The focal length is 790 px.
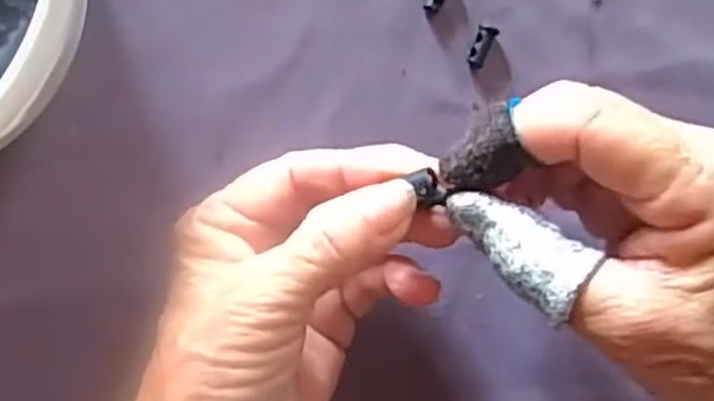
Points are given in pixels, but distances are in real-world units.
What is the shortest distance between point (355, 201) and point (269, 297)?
3.7 centimetres

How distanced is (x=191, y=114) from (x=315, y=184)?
2.67 inches

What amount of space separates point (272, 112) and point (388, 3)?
0.201 feet

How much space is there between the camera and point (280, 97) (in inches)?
11.78

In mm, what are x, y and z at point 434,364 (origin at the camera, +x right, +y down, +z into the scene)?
(28, 61, 313)

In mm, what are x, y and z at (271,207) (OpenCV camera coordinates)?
(-29, 2, 260)

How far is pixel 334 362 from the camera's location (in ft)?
0.919

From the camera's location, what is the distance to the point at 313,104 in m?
0.302

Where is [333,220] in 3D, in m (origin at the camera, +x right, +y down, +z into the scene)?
(-0.008, 0.005, 0.231)

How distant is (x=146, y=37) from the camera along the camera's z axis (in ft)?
0.952

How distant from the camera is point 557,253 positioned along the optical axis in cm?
22.8

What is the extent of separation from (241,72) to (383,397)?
0.134 m

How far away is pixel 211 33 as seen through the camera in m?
0.294

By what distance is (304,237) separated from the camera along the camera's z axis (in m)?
0.230

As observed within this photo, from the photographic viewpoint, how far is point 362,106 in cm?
30.4

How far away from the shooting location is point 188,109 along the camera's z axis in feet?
0.963
